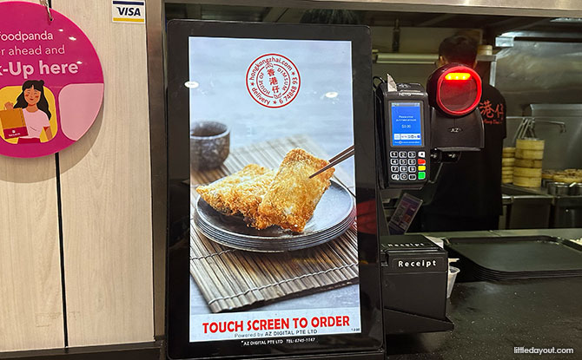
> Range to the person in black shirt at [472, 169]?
301.6 cm
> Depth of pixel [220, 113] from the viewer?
109.2 cm
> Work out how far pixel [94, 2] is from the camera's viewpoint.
108.7 cm
